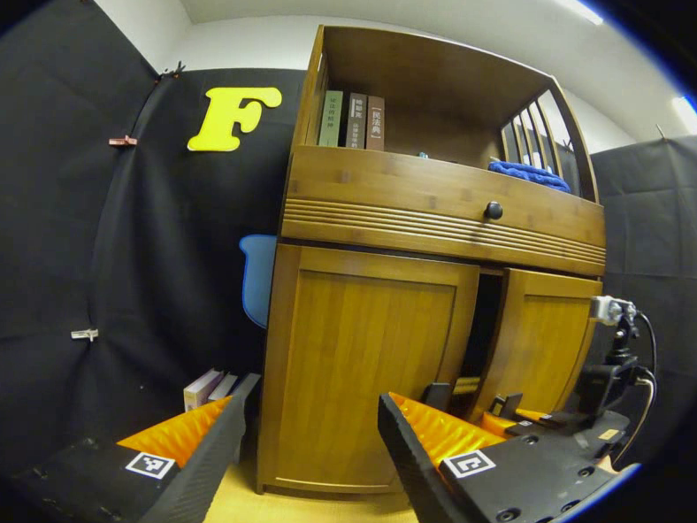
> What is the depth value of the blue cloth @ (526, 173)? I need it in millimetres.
~431 mm
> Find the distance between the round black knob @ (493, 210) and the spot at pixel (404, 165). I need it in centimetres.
~13.4 cm
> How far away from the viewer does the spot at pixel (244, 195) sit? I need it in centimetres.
~74.5 cm
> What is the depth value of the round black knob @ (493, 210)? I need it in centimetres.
~33.1 cm
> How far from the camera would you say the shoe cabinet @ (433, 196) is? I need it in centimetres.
~35.2 cm
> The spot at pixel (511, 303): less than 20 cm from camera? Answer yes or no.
No
